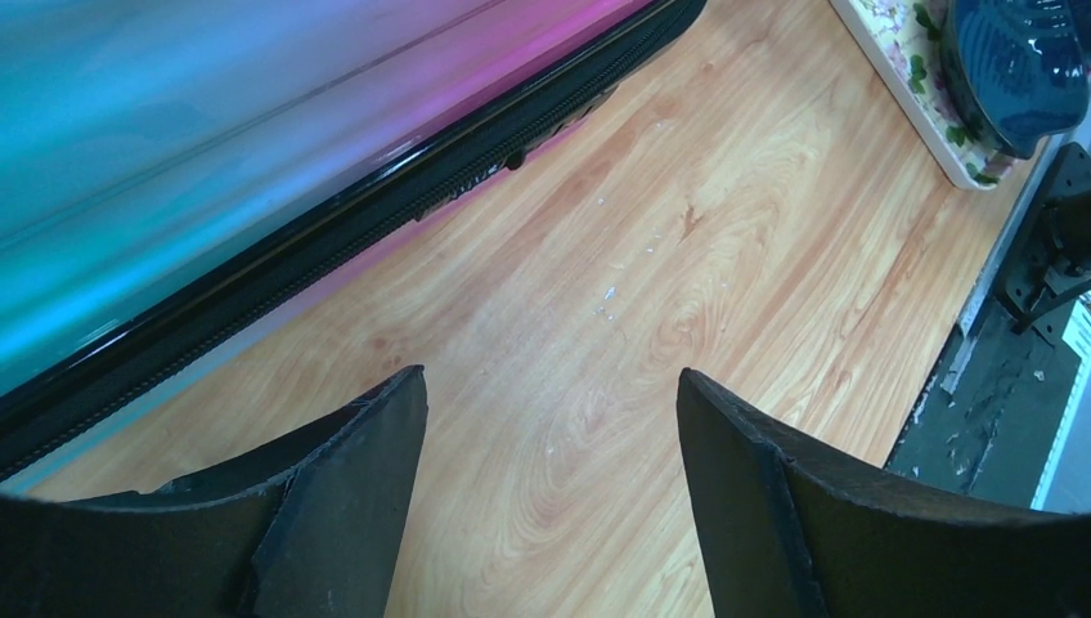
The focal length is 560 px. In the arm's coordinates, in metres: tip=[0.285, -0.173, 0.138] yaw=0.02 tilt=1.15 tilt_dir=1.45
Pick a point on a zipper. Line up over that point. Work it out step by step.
Zipper: pixel (506, 155)
Where the gripper would land: (468, 409)
Error right in the image: about -0.012 m, ignoring height (the point only appears right of the landing spot because of the viewpoint)
Error up in the image: about 0.069 m
Image right, in the arm's axes = (cos(yaw), sin(yaw)) = (cos(0.02), sin(0.02)) = (1.000, 0.020)
Image up, in the arm's axes = (-sin(yaw), cos(yaw)) = (-0.020, 1.000)
Move = error right * image right + error up * image up = -0.012 * (1.000, 0.020) + 0.069 * (-0.020, 1.000) = (-0.013, 0.069) m
New position = tip + move = (0.285, -0.173) + (-0.013, 0.069) = (0.272, -0.104) m
Length of the move = sqrt((-0.013)^2 + 0.069^2) = 0.070 m
Already lined up (within 0.02 m)? 0.070 >= 0.02, so no
